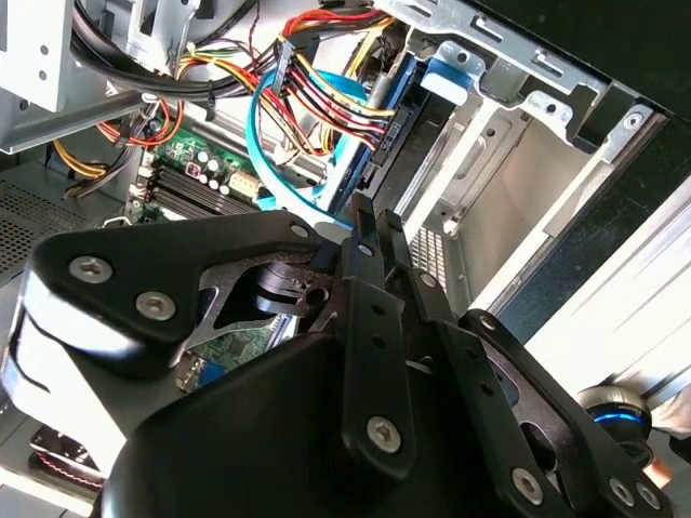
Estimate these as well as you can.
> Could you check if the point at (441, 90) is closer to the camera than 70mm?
No.
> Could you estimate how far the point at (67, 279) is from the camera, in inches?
2.7in.
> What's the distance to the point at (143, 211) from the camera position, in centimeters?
36.5cm.
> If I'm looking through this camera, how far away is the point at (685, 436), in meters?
0.669m.
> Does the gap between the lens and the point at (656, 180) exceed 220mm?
No.
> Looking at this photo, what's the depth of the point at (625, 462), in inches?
3.5in.
